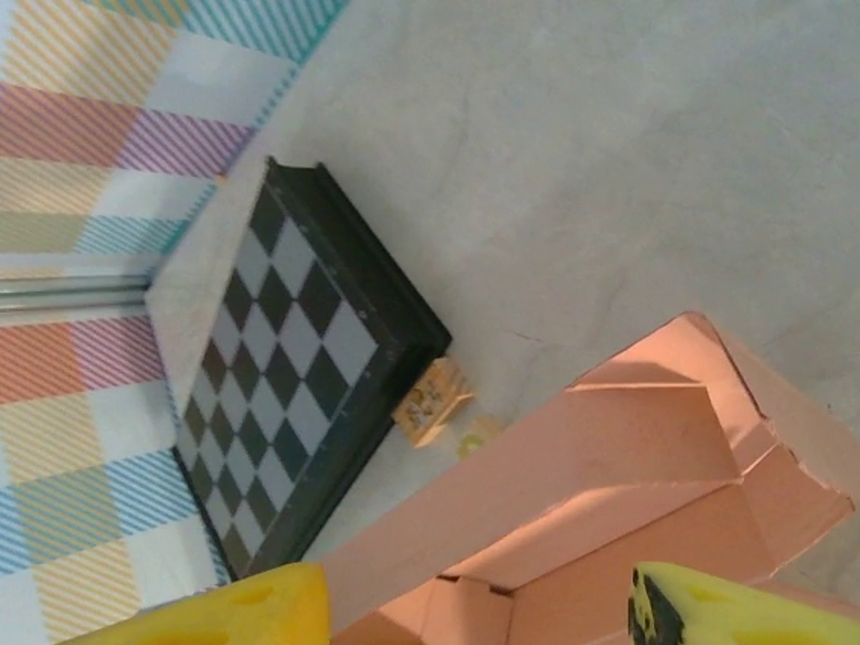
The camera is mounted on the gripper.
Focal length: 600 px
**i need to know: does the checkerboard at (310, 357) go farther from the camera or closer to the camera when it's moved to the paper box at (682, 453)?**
closer

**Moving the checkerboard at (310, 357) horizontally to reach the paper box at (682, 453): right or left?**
right

